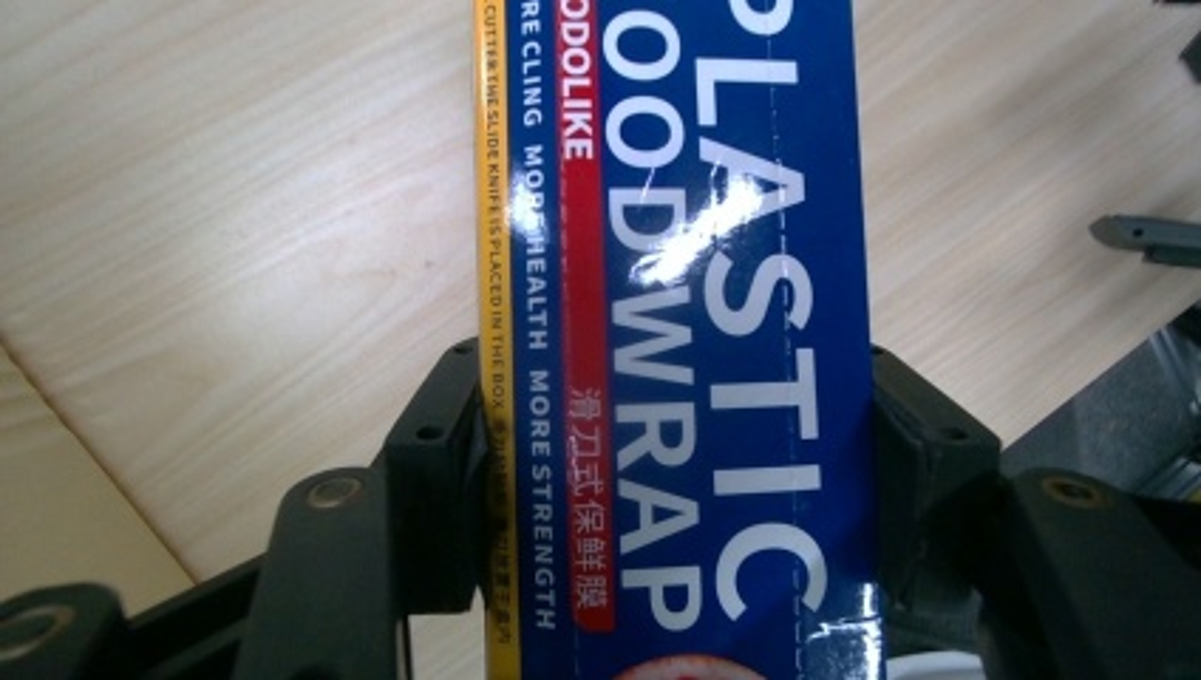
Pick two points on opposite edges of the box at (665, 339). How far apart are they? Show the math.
Actual size ≈ 5.3 cm
Edges: (483, 344), (868, 334)
Apparent size = √((868 - 483)² + (344 - 334)²) = 385 px
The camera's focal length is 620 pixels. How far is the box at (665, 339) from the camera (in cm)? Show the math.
Depth = focal length · actual size / apparent size = 620 · 5.3 / 385 = 8.5 cm
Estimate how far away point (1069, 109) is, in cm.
30.5
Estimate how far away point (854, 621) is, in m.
0.08
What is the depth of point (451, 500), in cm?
7.2
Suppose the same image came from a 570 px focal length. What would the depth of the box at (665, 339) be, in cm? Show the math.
Depth = focal length · actual size / apparent size = 570 · 5.3 / 385 = 7.8 cm
